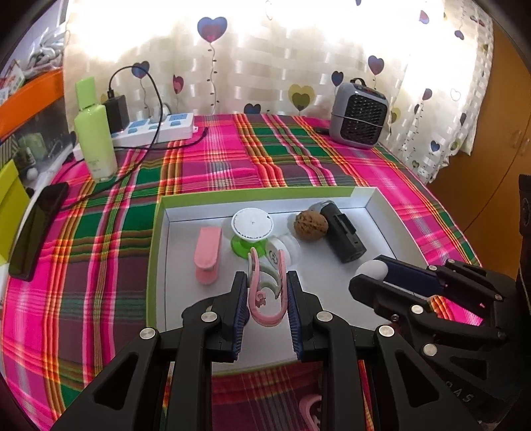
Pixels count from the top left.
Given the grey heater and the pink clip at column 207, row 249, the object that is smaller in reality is the pink clip.
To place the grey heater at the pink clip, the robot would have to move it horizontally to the left in the image.
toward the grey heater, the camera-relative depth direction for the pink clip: farther
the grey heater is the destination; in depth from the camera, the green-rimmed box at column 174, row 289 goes farther
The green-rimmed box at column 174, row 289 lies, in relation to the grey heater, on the left side of it in the image.
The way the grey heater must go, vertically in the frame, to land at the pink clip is down.
